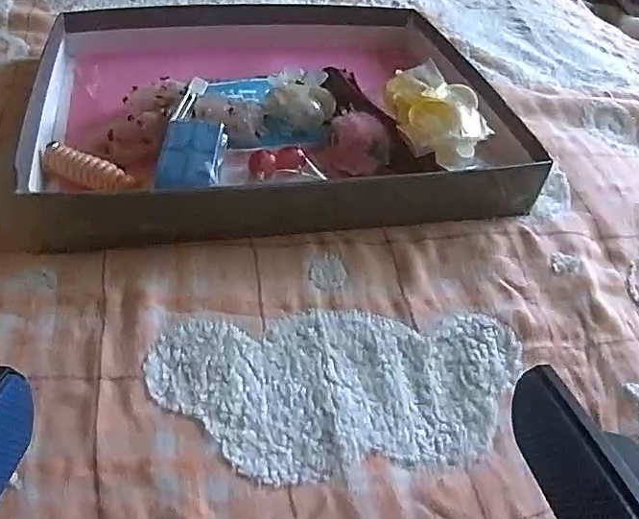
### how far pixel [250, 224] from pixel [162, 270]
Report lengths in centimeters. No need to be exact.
About 5 cm.

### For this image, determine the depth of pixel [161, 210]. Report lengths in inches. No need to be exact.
Looks like 11 in.

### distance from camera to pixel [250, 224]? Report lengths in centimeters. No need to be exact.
About 30 cm.

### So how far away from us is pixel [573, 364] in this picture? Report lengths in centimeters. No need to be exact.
29 cm, roughly.

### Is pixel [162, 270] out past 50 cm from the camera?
No.

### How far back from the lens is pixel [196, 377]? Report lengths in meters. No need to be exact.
Maybe 0.25 m.

